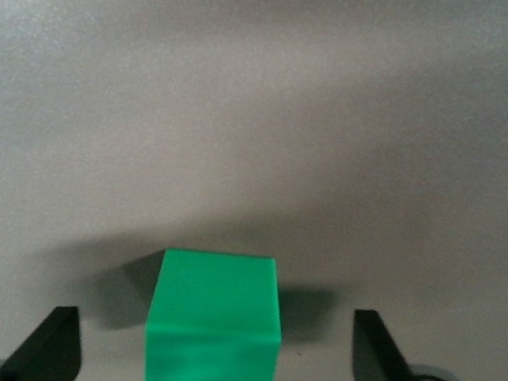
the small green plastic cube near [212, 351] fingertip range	0.049 meters
